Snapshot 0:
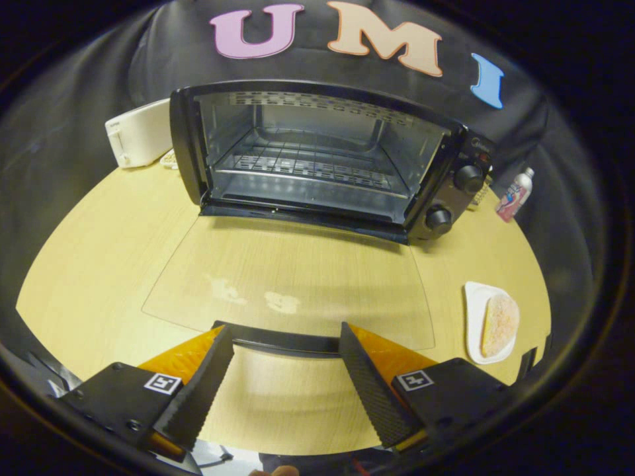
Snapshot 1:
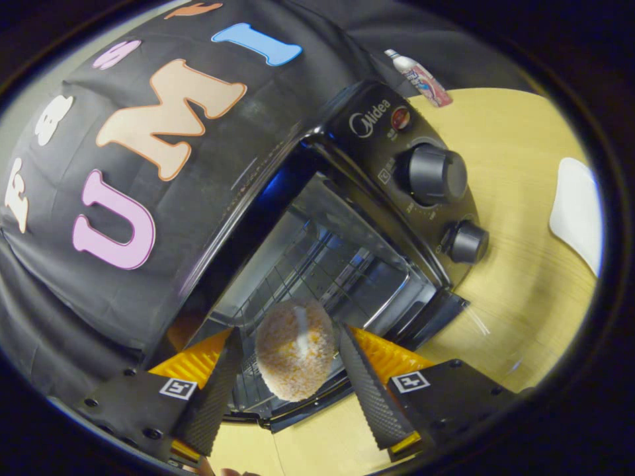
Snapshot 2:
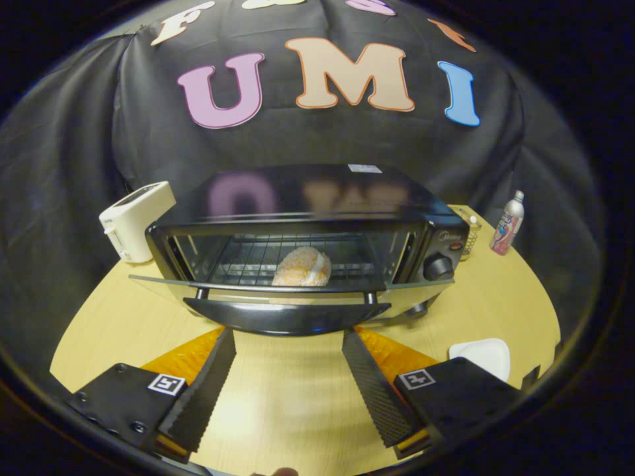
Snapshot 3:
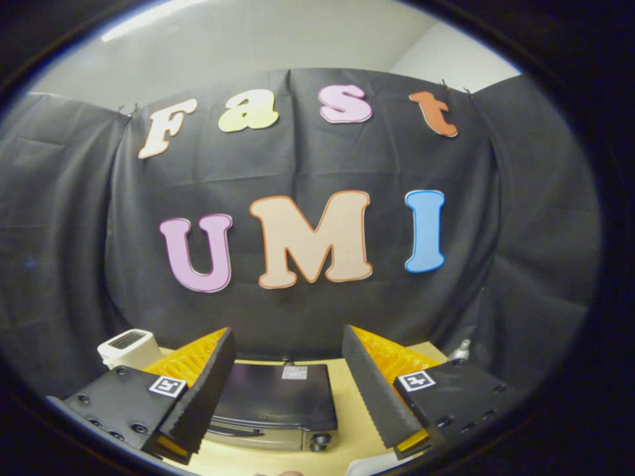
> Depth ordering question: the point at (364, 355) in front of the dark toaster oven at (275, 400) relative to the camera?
Yep.
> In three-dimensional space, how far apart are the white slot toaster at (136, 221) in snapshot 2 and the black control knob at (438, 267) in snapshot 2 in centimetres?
54.9 centimetres.
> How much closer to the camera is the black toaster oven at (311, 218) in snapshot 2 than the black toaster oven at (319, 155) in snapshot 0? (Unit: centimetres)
18.5 centimetres.
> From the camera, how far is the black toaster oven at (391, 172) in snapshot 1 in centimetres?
9.6 centimetres.
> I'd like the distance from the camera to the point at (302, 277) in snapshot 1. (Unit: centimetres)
30.3 centimetres.
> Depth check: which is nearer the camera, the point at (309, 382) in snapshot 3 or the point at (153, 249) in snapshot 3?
The point at (309, 382) in snapshot 3.
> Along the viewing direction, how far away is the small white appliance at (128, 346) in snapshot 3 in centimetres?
38.3 centimetres.
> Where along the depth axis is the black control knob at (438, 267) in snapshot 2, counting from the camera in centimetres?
19.6 centimetres.
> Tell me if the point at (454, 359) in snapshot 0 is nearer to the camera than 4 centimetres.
Nope.
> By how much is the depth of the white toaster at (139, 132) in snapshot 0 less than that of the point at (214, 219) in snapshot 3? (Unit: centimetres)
36.8 centimetres.
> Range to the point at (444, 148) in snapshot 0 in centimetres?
17.8 centimetres.
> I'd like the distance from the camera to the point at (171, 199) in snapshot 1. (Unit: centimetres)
46.8 centimetres.
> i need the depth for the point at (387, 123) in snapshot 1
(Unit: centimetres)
8.7 centimetres.
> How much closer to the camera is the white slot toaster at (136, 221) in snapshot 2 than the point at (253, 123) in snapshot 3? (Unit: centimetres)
31.1 centimetres.
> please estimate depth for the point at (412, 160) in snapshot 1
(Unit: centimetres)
9.5 centimetres.
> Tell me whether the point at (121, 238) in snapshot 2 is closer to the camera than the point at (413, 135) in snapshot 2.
Yep.
